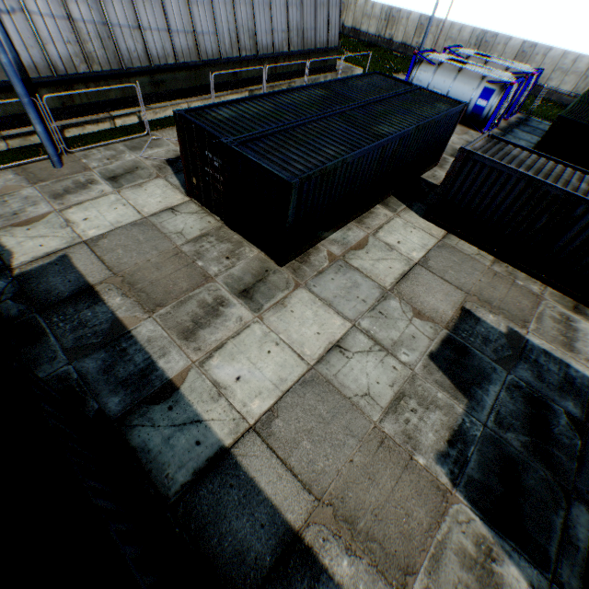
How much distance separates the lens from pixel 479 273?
10.7m

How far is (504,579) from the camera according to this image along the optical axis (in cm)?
531

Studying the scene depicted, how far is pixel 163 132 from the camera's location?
14.8 m

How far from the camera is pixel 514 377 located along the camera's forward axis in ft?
26.4

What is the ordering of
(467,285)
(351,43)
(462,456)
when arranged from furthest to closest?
1. (351,43)
2. (467,285)
3. (462,456)

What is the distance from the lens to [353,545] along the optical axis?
536 cm

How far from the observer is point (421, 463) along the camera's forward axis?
6.38 meters

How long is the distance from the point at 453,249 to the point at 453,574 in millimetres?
9722

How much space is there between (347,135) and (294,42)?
15825 millimetres

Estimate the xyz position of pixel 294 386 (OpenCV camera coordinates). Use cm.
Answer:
(1, 222, 715)

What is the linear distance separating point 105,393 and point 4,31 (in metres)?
14.6

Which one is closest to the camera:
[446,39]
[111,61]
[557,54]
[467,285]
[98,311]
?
[98,311]

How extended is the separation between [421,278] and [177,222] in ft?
28.9

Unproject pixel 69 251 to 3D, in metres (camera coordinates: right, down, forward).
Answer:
(-6.90, -1.31, 9.03)

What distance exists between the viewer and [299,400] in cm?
694

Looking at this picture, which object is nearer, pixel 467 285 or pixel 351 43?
pixel 467 285

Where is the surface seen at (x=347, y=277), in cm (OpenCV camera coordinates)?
(175, -56, 977)

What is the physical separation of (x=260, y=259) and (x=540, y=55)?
37.0 meters

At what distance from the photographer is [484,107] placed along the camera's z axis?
63.6 feet

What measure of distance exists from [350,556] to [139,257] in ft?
30.1

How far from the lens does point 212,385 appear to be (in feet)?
22.7

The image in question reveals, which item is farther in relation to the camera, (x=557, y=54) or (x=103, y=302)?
(x=557, y=54)

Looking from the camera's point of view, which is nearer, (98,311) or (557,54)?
(98,311)
